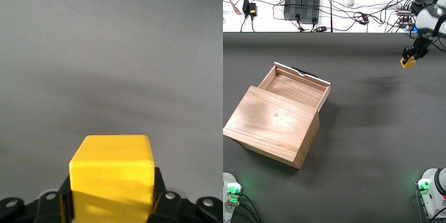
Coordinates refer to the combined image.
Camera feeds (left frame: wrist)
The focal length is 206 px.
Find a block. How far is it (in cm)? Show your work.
Location: (112, 184)
Endpoints: (70, 184), (154, 184)
Size in pixels = 154 - 70 = 84 px
True size ≈ 4.9 cm
Depth = focal length * true size / size in pixels = 206 * 4.9 / 84 = 12.0 cm
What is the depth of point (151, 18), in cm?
29.7
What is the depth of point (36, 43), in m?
0.347
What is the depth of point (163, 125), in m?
0.333
